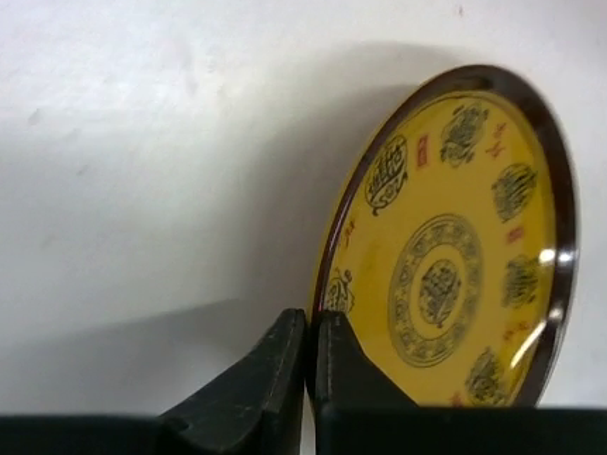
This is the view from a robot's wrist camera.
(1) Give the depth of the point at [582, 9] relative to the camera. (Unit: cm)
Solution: 22.5 cm
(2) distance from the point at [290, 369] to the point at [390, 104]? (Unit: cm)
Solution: 11.0 cm
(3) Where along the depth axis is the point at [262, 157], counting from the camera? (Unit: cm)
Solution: 16.6 cm
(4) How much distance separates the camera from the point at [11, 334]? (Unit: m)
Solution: 0.140 m
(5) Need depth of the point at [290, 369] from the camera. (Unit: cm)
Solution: 10.6 cm
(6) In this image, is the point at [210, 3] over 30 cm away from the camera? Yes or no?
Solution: No
